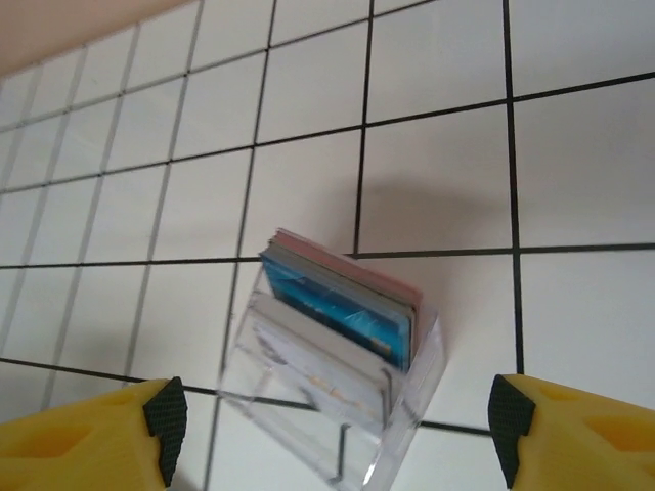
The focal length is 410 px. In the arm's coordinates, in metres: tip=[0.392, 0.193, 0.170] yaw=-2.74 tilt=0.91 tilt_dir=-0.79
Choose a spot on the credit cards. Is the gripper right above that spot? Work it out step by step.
Credit cards: at (343, 307)
Spot straight below the gripper: (455, 398)
Gap right in the picture ≈ -0.035 m
Gap up in the picture ≈ 0.041 m
Picture right, in the arm's axes = (cos(yaw), sin(yaw)) = (cos(-2.74), sin(-2.74)) = (-0.920, -0.391)
Picture up, in the arm's axes = (-sin(yaw), cos(yaw)) = (0.391, -0.920)
Move = gap right · picture right + gap up · picture up = -0.035 · (-0.920, -0.391) + 0.041 · (0.391, -0.920) = (0.048, -0.024) m
Target = tip + move = (0.392, 0.193) + (0.048, -0.024) = (0.440, 0.169) m
Distance to move = √(0.048² + (-0.024)²) = 0.054 m
Lined up (within 0.02 m)? 0.054 ≥ 0.02, so no
